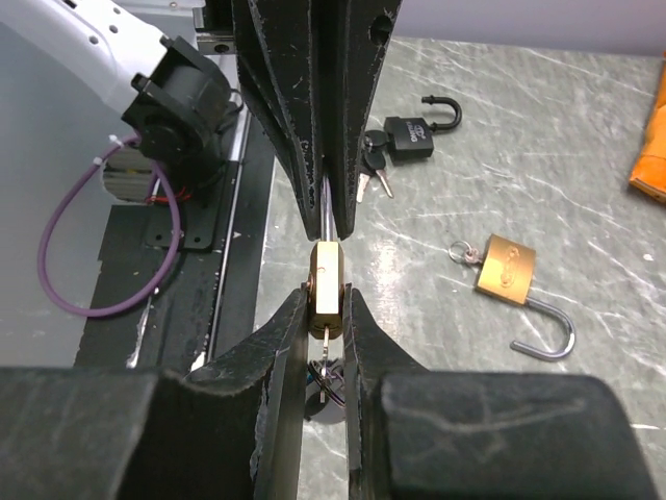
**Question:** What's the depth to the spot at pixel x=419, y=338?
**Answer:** It's about 40.8 cm away.

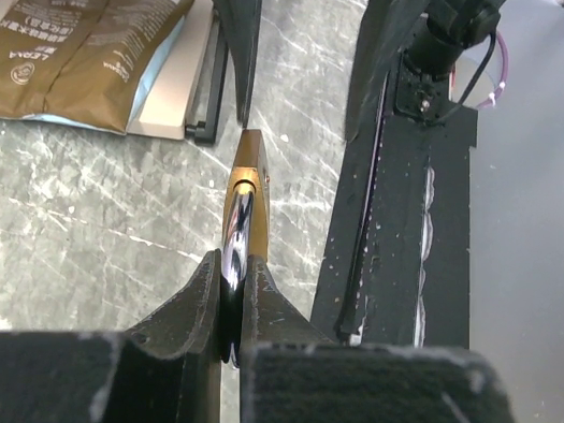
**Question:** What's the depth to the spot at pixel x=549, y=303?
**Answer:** It's about 45.9 cm away.

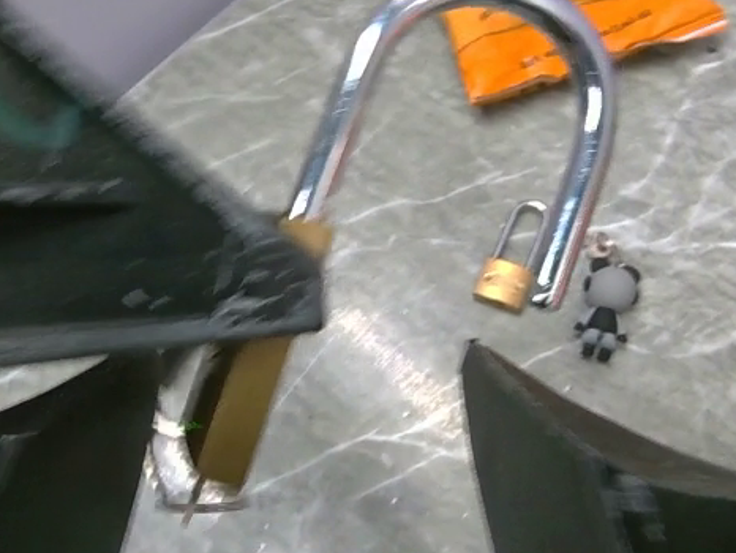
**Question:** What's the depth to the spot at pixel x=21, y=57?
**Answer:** It's about 8.8 cm away.

